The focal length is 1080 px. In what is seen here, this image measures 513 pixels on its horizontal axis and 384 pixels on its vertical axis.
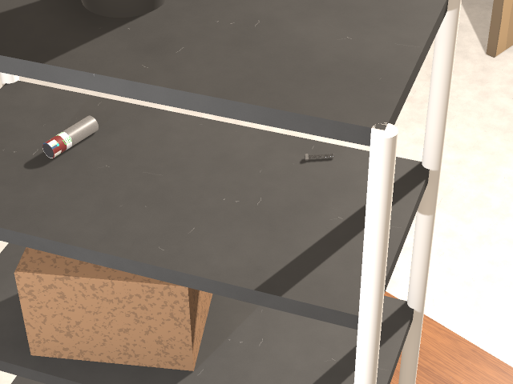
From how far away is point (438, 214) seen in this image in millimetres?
2970

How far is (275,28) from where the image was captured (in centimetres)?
72.6

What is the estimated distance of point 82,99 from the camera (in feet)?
3.09

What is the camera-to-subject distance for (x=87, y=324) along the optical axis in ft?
2.89

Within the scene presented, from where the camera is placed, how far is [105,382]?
2.922 feet

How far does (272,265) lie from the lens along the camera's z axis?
30.36 inches

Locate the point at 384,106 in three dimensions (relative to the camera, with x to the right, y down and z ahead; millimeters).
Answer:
(77, -51, 651)

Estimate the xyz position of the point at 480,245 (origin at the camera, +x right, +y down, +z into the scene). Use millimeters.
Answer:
(595, 142, 2866)

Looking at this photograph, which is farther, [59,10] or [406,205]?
[406,205]

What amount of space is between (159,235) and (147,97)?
0.491 ft

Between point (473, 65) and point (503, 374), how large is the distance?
2.38 metres

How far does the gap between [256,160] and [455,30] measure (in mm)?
192

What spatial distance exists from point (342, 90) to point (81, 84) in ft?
0.55

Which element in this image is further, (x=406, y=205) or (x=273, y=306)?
(x=406, y=205)

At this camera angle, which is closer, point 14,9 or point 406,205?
point 14,9

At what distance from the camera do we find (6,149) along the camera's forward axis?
0.89 m

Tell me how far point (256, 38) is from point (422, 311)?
35.3cm

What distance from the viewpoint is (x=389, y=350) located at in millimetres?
916

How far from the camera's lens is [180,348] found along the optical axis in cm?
88.4

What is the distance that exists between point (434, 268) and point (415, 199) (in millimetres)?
2008

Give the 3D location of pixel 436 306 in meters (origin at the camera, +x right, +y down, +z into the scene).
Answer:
(0.448, 0.285, 2.689)
